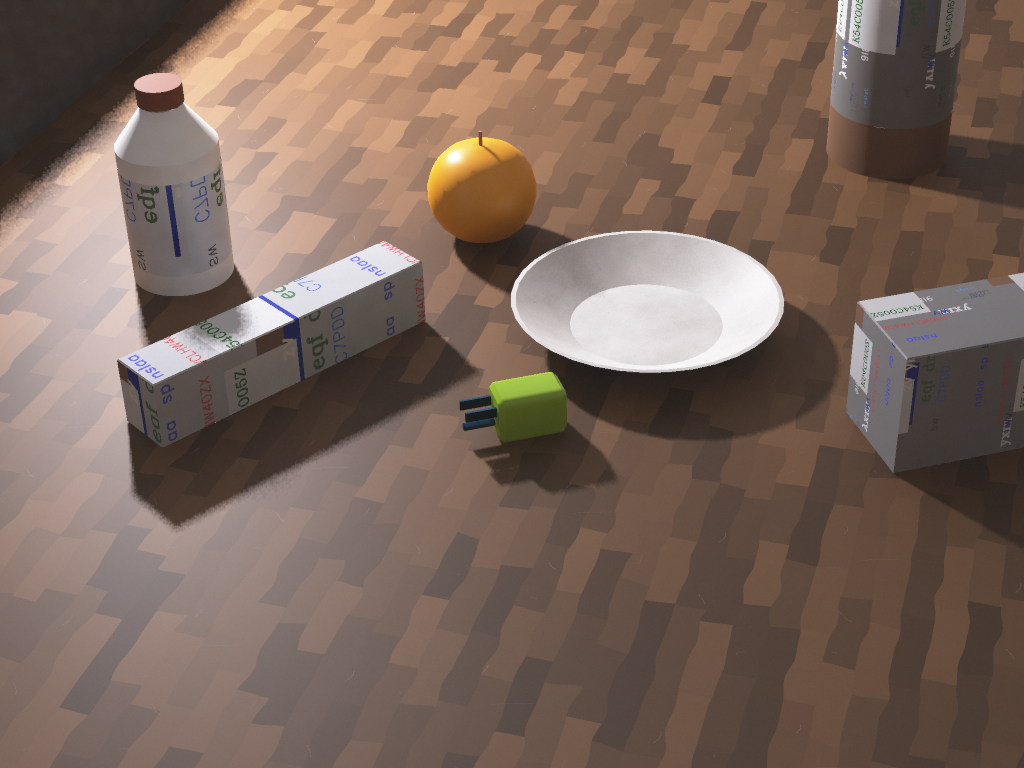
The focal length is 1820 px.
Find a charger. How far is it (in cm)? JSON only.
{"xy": [520, 408], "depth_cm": 104.2}
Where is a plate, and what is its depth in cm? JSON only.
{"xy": [647, 301], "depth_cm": 117.5}
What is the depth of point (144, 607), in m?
0.942
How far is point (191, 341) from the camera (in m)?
1.071
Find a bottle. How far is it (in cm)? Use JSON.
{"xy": [173, 193], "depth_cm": 115.9}
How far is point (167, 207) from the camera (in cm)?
116.4
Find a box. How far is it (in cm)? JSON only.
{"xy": [271, 342], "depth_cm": 108.3}
